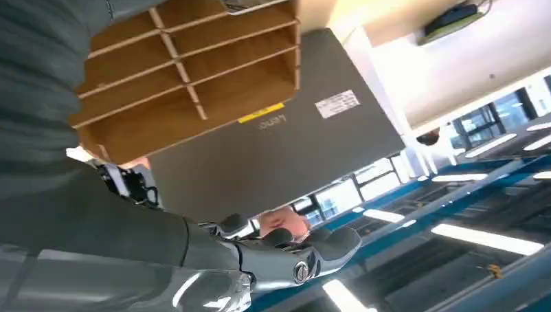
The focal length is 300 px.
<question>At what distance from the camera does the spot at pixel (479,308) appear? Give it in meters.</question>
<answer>2.077</answer>
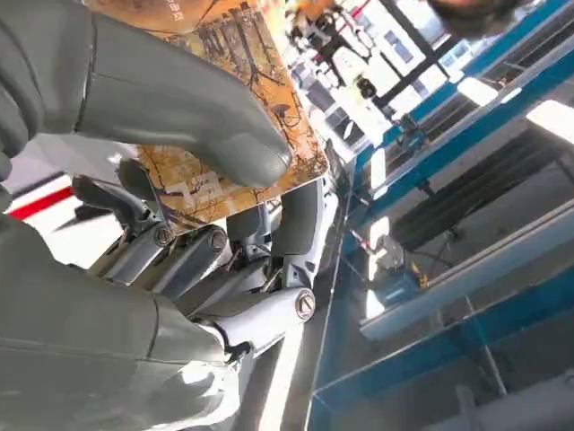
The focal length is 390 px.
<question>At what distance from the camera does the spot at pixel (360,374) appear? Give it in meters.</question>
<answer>2.268</answer>
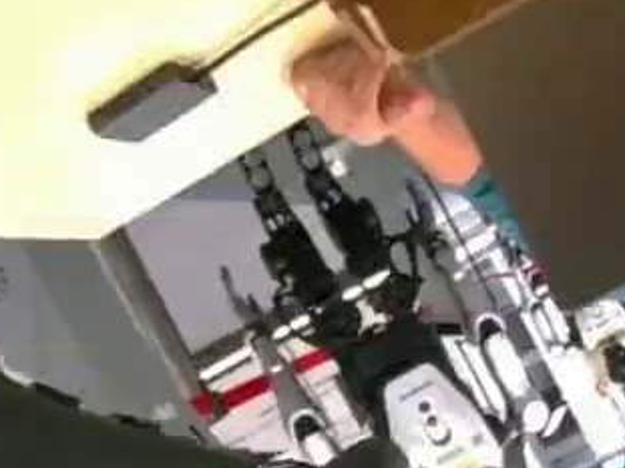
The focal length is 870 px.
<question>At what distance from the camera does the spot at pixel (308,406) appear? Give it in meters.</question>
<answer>2.361</answer>
